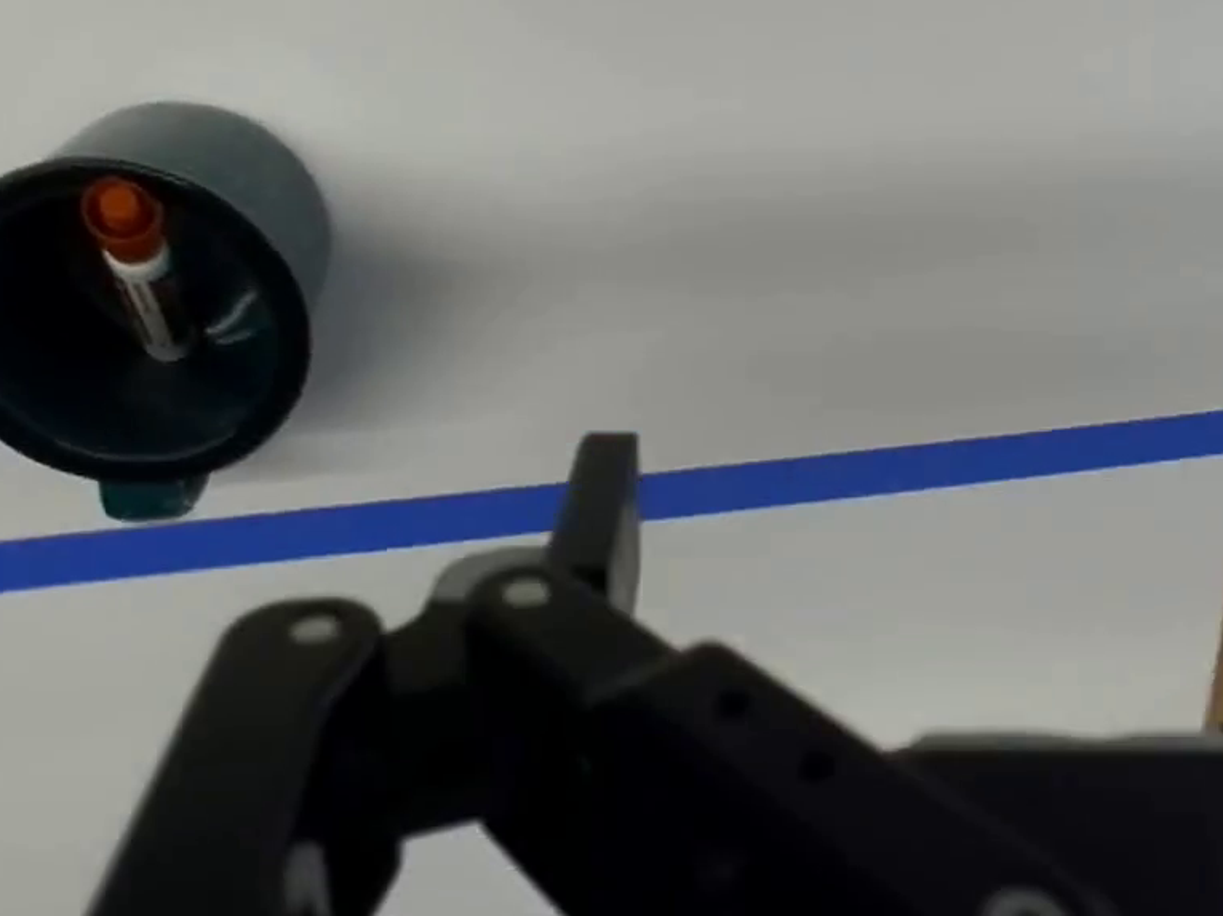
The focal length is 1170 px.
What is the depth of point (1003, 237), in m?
0.483
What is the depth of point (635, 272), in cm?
46.2
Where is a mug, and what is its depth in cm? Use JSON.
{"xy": [248, 175], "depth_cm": 36.6}
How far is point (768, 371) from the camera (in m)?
0.491
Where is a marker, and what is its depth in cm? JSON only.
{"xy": [146, 277], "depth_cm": 34.5}
